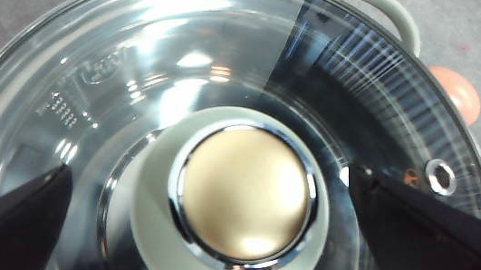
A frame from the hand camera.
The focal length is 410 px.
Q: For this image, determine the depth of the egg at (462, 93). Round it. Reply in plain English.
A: The egg at (462, 93) has a depth from the camera of 13 inches.
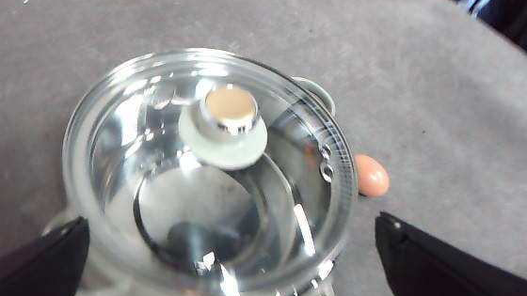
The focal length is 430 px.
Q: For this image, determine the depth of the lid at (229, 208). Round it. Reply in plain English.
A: The lid at (229, 208) has a depth from the camera of 17 inches.
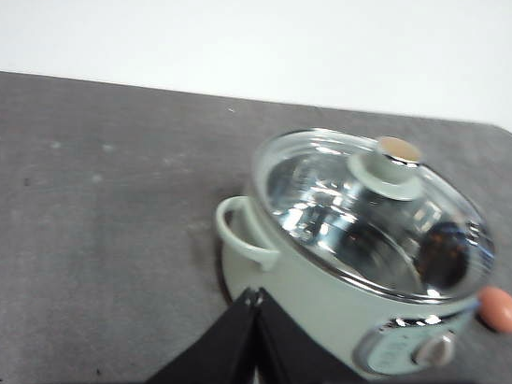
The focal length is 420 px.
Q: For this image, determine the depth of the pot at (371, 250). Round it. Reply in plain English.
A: The pot at (371, 250) has a depth from the camera of 20 inches.
